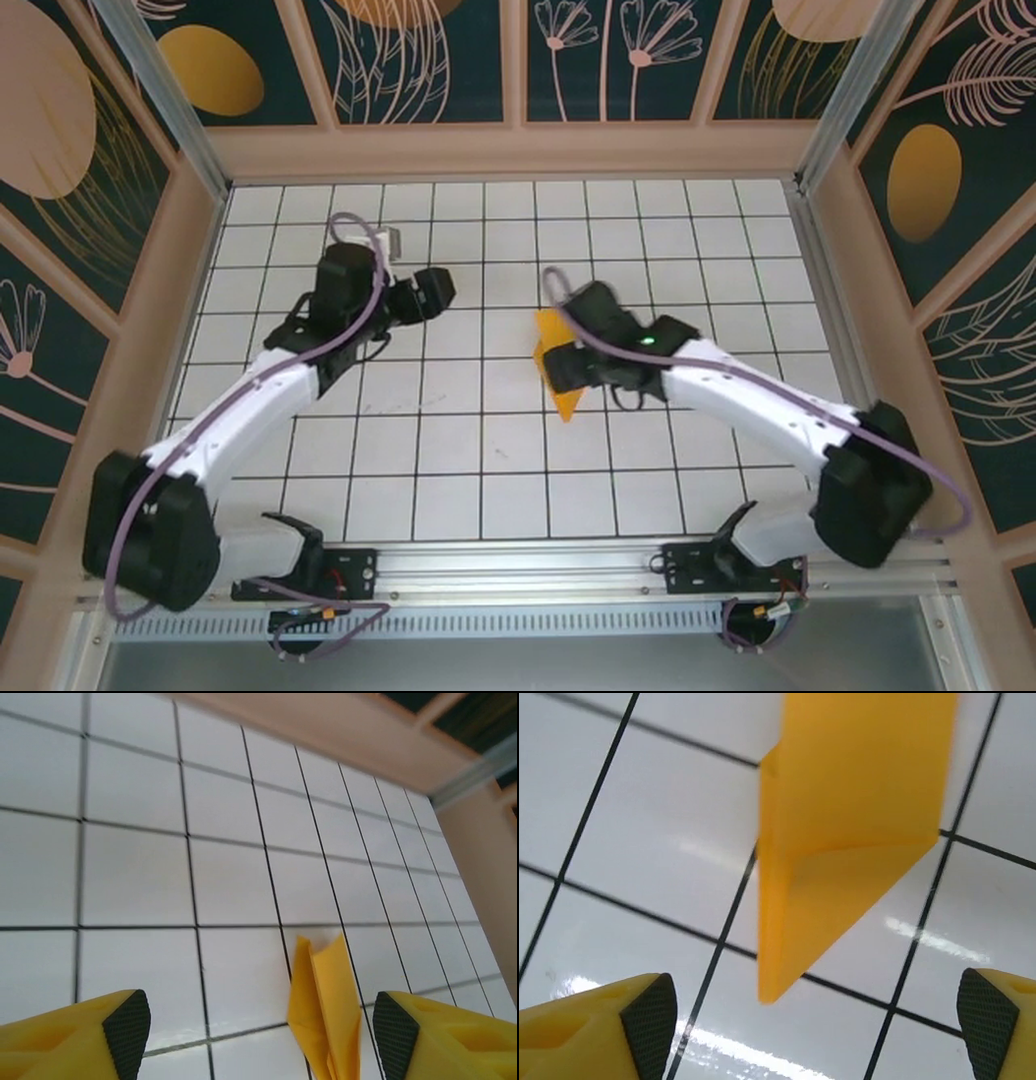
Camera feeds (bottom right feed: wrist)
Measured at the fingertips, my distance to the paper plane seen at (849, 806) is 12 centimeters.
